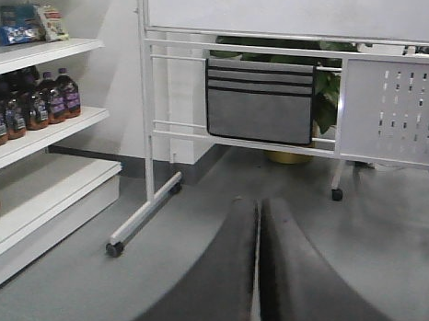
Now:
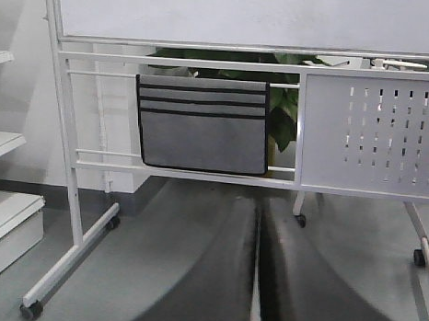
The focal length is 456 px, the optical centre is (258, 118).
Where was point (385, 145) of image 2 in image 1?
[414, 121]
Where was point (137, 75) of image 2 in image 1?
[207, 59]
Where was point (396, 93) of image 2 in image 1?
[425, 76]
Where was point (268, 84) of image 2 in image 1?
[315, 67]
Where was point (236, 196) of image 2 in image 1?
[280, 173]
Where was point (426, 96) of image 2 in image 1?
out of view
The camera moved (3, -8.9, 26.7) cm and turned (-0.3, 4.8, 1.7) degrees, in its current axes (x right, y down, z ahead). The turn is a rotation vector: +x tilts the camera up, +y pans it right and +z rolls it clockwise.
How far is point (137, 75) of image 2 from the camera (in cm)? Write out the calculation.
Match in image 1: (207, 59)
Lens distortion: small
Without the rotation = (207, 59) rotated by (0.3, -4.8, -1.7) degrees = (166, 58)
Disparity in x = 166 - 137 = 29 px
Pixels from centre = 166 - 258 = -92 px
Depth = (focal length * move right - pixels from centre * move ahead) / disparity = (456 * 3 - (-92) * 26.7) / 29 = (1368 - (-2456.4)) / 29 = 3824.4 / 29 = 131.9 cm
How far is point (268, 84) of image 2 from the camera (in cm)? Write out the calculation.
Match in image 1: (315, 67)
Lens distortion: small
Without the rotation = (315, 67) rotated by (0.3, -4.8, -1.7) degrees = (275, 64)
Disparity in y = 64 - 84 = -20 px
Pixels from centre = 64 - 118 = -54 px
Depth = (focal length * move down - pixels from centre * move ahead) / disparity = (456 * (-8.9) - (-54) * 26.7) / (-20) = (-4058.4 - (-1441.8)) / (-20) = -2616.6 / (-20) = 130.8 cm
